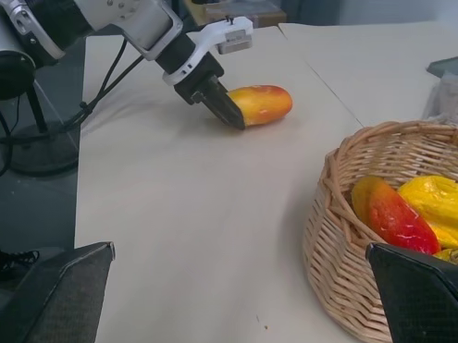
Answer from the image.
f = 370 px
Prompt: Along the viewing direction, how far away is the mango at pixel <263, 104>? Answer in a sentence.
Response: The mango at pixel <263, 104> sits about 45.3 cm away.

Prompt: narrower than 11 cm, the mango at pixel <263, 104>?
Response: Yes

